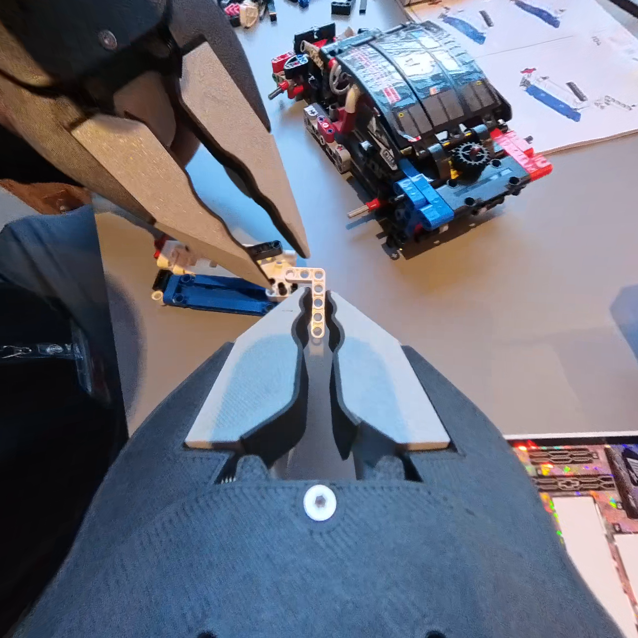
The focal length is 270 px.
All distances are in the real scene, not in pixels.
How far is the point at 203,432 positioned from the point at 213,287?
143 millimetres

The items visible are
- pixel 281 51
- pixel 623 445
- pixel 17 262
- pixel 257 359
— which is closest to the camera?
pixel 257 359

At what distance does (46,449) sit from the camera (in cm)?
19.3

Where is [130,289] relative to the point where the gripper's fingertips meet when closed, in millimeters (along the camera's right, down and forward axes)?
(-142, -8, 50)

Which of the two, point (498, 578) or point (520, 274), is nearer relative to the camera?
point (498, 578)

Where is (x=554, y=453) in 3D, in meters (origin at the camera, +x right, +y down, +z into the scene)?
(0.134, 0.076, 0.152)

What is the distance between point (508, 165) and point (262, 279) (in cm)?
16.5

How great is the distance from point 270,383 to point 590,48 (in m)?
0.447

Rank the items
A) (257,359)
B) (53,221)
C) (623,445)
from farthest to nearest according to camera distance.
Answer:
(53,221) > (623,445) > (257,359)

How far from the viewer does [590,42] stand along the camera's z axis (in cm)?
26.9

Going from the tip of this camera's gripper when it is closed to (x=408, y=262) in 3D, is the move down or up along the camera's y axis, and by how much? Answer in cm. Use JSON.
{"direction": "up", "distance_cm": 2.8}

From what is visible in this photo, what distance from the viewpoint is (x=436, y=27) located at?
17.9cm

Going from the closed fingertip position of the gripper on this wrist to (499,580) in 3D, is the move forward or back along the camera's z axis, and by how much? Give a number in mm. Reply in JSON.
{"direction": "back", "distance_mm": 112}

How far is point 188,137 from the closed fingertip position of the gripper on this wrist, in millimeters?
121

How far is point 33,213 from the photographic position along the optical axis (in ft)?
3.559

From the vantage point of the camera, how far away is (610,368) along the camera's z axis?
6.55 inches

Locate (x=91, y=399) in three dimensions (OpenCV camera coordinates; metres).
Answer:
(-0.197, 0.070, 0.232)

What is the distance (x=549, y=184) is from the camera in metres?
0.217

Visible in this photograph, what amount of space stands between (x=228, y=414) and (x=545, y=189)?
28.3 centimetres

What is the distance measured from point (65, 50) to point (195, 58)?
4.5 cm

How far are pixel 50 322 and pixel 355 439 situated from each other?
0.292m

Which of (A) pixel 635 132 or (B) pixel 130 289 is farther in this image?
(A) pixel 635 132

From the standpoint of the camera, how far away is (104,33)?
0.330ft

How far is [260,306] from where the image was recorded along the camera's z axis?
0.184 meters

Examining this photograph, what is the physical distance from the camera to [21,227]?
0.341m

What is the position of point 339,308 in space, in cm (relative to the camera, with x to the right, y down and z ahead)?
(0.9, -0.4, 11.6)

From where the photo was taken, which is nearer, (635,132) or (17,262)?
(635,132)
